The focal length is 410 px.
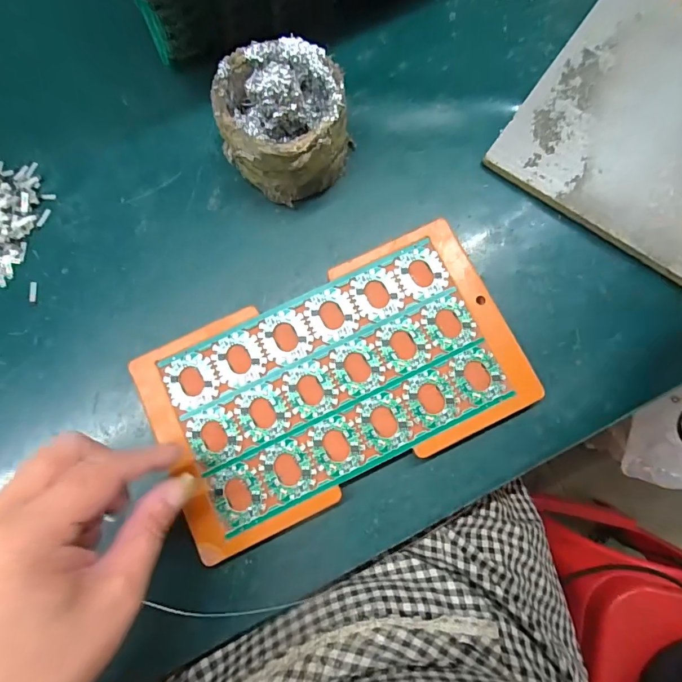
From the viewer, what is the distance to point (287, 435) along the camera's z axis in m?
0.262

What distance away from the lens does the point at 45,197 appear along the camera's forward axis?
0.311 m

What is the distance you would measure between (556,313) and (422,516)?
169mm

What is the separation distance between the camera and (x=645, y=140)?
0.302 m

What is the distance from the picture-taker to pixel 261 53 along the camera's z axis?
26.7 centimetres

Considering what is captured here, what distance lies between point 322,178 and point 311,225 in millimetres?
34

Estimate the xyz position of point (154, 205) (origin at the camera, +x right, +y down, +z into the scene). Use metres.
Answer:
(-0.140, -0.102, 0.309)

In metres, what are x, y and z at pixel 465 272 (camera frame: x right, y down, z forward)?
(0.085, -0.047, 0.281)

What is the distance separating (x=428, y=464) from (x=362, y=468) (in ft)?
0.154

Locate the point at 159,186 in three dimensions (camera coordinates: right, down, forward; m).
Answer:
(-0.137, -0.117, 0.312)

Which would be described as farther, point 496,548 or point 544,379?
point 496,548

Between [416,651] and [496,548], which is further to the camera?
[496,548]

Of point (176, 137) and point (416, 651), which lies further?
point (176, 137)

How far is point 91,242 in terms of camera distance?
1.000 ft

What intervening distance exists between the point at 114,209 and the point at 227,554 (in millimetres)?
255

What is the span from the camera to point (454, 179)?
0.307m

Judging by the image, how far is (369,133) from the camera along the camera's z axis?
1.032 ft

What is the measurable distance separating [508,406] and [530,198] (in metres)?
0.157

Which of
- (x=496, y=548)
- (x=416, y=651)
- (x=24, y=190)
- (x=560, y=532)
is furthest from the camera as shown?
(x=560, y=532)

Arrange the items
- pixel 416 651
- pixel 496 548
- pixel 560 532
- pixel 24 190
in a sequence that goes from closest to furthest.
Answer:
1. pixel 416 651
2. pixel 24 190
3. pixel 496 548
4. pixel 560 532

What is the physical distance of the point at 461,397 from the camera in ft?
0.869

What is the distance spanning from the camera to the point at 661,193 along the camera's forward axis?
294mm

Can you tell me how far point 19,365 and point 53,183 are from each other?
0.458ft
